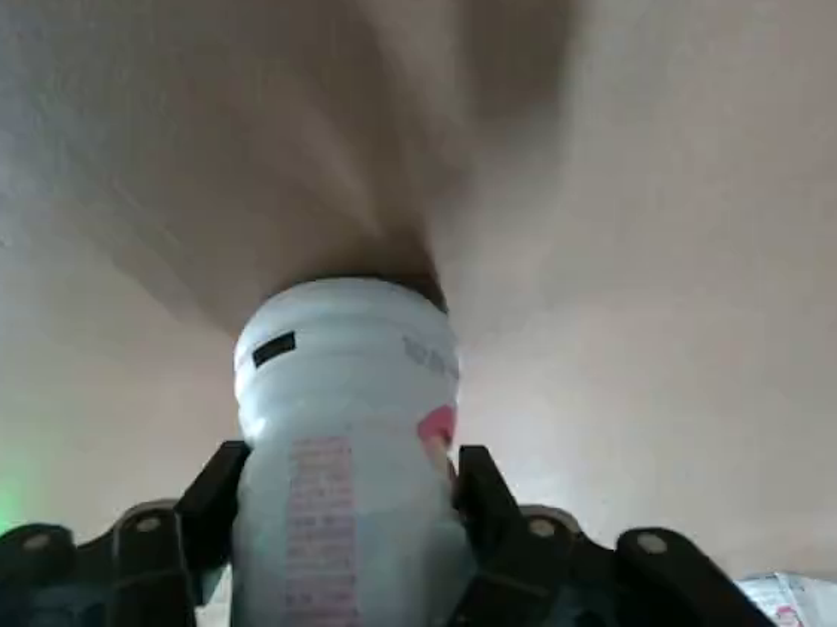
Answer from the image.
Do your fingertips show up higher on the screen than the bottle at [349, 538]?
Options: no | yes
yes
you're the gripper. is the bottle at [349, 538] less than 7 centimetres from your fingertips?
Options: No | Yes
Yes
